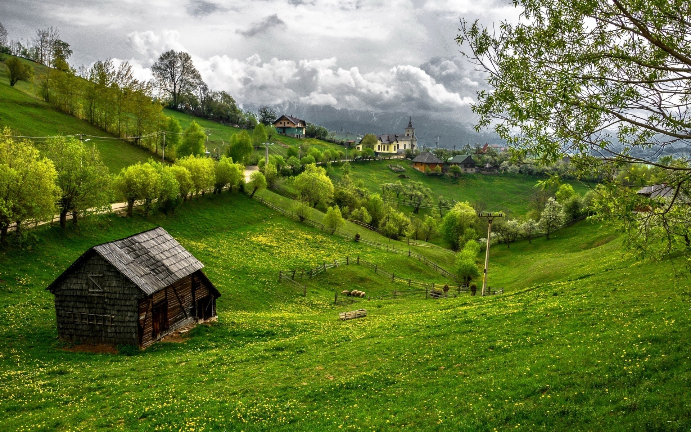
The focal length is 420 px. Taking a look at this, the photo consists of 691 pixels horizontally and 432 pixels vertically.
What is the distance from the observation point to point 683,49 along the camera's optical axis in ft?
39.3

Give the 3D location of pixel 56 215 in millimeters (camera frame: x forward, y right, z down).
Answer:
(44312, -30286, -57)

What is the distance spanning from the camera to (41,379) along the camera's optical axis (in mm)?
20656

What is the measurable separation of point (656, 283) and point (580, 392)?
1638cm

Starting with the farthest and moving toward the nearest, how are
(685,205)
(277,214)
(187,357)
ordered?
1. (277,214)
2. (187,357)
3. (685,205)

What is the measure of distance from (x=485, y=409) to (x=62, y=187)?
144ft

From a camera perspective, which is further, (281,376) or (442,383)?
(281,376)

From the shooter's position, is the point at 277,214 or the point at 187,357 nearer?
the point at 187,357

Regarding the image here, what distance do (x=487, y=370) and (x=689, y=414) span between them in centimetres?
722

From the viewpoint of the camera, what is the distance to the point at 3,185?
33.8 meters

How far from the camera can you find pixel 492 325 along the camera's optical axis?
23859 millimetres

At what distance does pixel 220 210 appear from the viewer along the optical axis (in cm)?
6856

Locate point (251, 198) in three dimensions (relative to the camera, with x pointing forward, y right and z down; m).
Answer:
(78.44, -17.45, -3.30)

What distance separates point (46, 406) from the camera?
17.6 m

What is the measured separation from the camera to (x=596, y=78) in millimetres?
12391

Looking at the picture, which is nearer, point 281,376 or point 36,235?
point 281,376

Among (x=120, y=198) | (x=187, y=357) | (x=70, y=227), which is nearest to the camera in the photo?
(x=187, y=357)

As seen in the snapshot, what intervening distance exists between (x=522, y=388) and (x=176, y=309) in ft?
78.5

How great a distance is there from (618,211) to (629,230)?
839mm

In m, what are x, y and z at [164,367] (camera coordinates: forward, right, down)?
(22.92, -9.82, 8.22)

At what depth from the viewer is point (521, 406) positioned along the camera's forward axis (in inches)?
551

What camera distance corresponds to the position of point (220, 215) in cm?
6619

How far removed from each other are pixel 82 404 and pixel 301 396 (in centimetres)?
929
